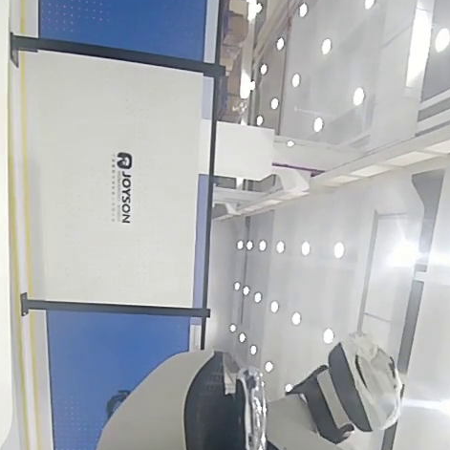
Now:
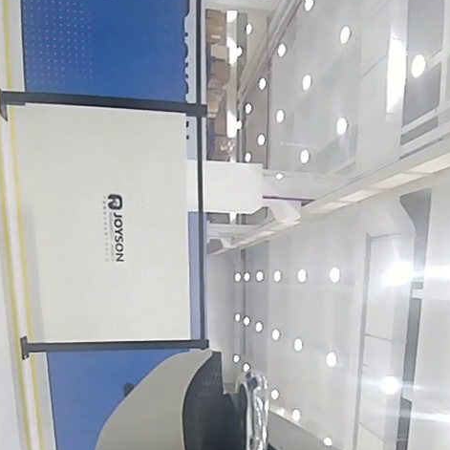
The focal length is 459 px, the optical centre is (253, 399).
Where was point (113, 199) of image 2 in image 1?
[122, 157]
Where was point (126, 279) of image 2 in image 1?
[131, 241]
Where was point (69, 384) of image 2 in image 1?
[67, 344]
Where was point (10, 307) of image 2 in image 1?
[12, 261]
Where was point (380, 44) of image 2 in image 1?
[406, 13]
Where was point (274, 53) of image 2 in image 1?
[295, 13]
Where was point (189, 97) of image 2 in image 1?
[206, 56]
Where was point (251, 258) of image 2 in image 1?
[255, 226]
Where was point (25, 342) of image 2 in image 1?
[25, 298]
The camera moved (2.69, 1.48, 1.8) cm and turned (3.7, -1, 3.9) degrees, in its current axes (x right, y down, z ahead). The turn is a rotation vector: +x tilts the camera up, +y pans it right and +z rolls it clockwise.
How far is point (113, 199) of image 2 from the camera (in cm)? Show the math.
In image 1: (122, 157)
Lens distortion: too large to triangulate
Depth ≈ 288.2 cm
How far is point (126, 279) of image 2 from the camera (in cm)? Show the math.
In image 1: (131, 241)
Lens distortion: small
Corrected for the turn = (131, 241) rotated by (-3.7, 1, -3.9) degrees = (133, 282)
Disparity in x = 133 − 126 = 7 px, too small to triangulate
Depth ≈ 302.6 cm
